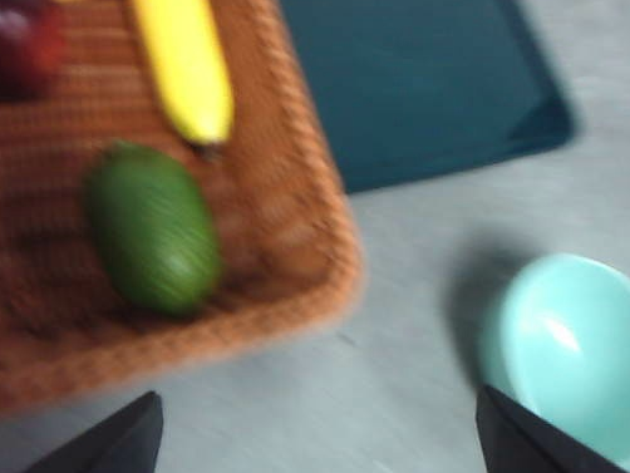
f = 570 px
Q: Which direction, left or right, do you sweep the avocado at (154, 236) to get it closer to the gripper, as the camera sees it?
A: right
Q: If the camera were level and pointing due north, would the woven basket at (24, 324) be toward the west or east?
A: west
